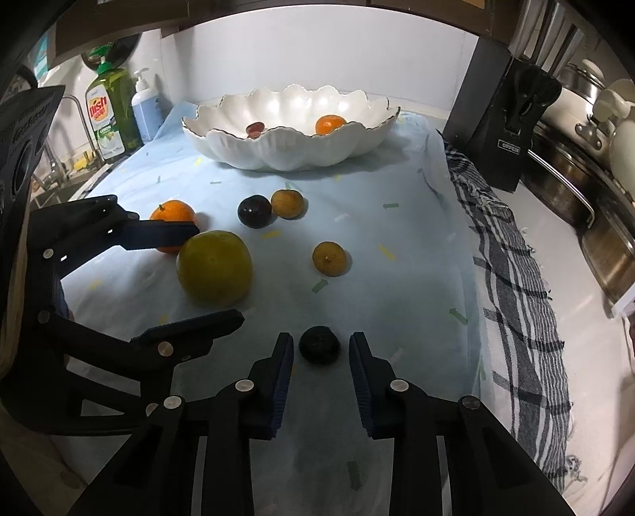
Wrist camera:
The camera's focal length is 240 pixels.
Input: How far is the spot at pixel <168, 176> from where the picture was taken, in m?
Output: 0.259 m
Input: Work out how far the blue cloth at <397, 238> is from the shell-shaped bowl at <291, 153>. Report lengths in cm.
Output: 11.8 cm
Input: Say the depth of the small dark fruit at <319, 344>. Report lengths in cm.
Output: 12.1 cm
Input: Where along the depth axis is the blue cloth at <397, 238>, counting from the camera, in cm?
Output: 18.0 cm
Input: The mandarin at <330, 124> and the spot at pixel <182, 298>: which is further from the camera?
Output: The mandarin at <330, 124>
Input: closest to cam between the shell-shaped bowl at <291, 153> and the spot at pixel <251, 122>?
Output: The shell-shaped bowl at <291, 153>
